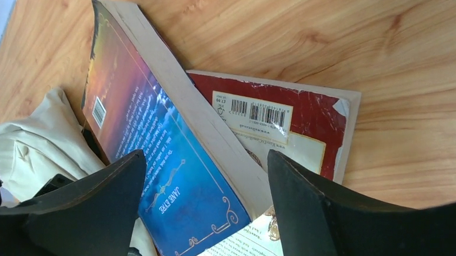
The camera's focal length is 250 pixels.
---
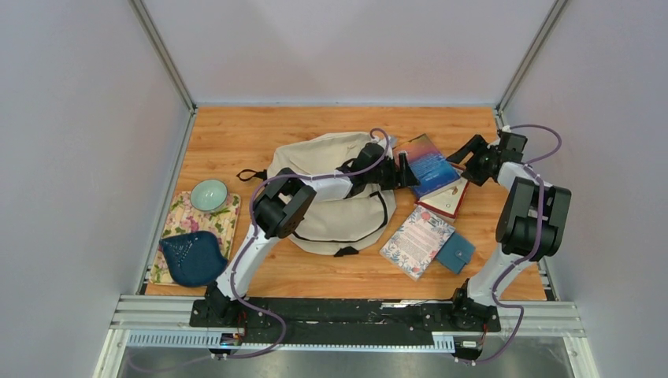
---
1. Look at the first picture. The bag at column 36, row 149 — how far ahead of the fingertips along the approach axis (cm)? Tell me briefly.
10.9 cm or so.
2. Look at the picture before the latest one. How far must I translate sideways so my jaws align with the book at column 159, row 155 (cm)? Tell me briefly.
3.1 cm to the left to line up with the book at column 159, row 155.
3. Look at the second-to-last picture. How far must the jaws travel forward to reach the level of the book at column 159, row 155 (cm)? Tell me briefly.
Something like 2.7 cm.
